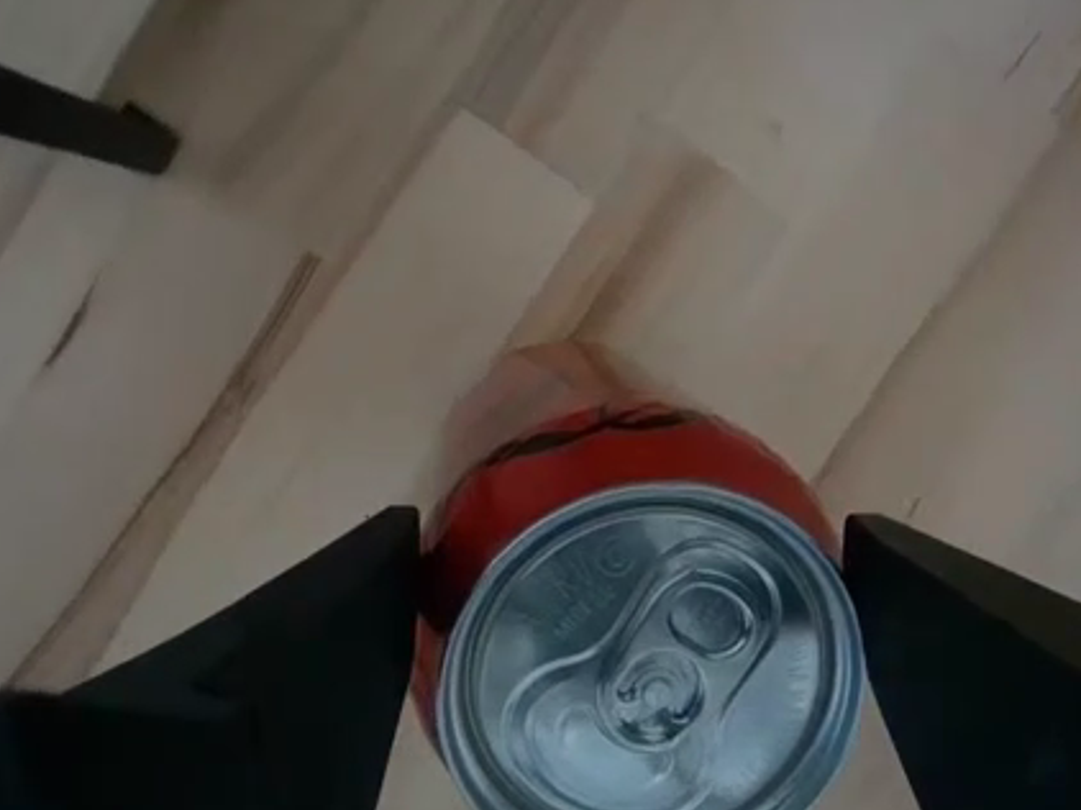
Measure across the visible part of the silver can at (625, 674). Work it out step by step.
Real size ≈ 5.0 cm
Opposite edges: (444, 674), (861, 674)
Apparent size = 861 - 444 = 417 px
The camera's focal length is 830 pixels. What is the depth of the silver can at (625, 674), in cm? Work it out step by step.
Distance = focal length × real size / apparent size = 830 × 5.0 / 417 = 10.0 cm
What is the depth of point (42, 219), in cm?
19.4
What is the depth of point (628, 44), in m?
0.206
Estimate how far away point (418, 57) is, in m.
0.200
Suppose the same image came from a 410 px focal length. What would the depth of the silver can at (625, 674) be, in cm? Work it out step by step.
Distance = focal length × real size / apparent size = 410 × 5.0 / 417 = 4.9 cm
